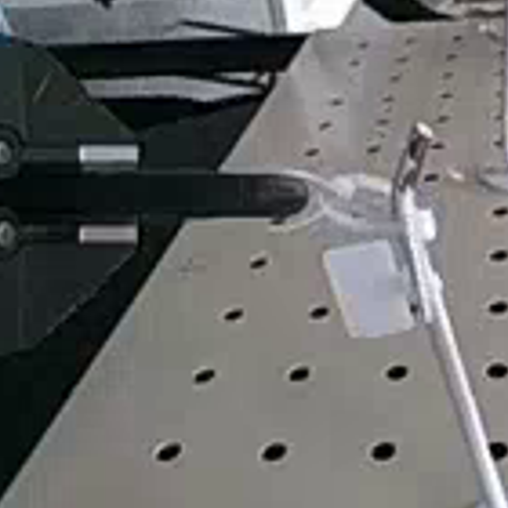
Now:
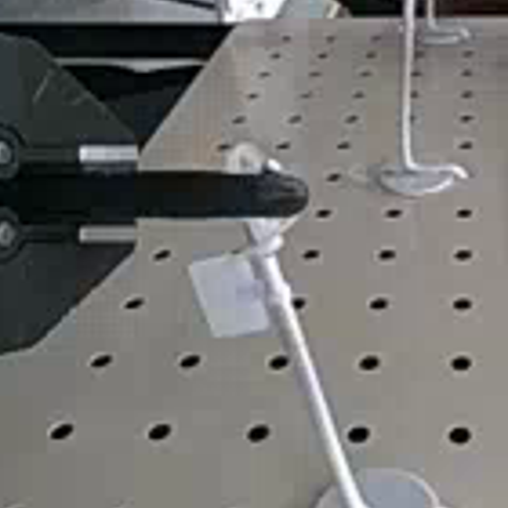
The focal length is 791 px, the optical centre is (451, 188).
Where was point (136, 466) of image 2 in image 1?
[251, 490]
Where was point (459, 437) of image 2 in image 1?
out of view
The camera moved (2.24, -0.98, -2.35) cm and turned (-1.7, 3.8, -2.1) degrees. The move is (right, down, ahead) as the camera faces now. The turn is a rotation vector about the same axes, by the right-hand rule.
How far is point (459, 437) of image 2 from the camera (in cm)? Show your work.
Same point in image 1: out of view, so can't triangulate
Depth by eye: about 22.9 cm
